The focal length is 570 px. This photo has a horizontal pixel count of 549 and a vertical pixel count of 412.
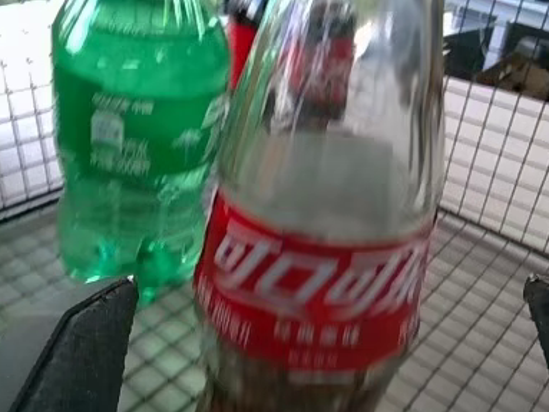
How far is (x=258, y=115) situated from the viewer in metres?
0.111

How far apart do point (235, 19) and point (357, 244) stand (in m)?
0.188

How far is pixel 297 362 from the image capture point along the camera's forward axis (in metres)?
0.122

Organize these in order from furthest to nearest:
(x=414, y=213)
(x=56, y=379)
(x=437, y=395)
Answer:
(x=437, y=395) > (x=414, y=213) > (x=56, y=379)

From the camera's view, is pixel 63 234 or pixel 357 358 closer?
pixel 357 358

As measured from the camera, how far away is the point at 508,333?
0.833 feet

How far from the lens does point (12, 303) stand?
9.27 inches

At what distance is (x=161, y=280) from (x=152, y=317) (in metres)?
0.018

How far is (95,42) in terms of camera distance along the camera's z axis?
18.4 cm

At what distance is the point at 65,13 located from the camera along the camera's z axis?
0.191m

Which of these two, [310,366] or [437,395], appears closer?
[310,366]

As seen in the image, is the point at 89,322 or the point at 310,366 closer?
the point at 89,322

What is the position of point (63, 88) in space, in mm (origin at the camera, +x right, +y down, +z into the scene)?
(-70, -39, 194)

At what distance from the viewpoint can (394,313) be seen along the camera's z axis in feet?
0.395

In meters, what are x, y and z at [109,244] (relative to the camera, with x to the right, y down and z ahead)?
(-0.064, 0.015, 0.221)

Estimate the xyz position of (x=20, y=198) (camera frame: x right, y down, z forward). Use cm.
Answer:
(-13.3, -0.4, 30.1)

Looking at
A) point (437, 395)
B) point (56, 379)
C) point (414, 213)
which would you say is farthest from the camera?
point (437, 395)

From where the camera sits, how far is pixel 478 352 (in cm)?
24.2

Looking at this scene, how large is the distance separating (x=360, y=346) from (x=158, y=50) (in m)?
0.117

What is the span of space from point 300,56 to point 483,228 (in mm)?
254

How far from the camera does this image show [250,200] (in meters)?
0.114
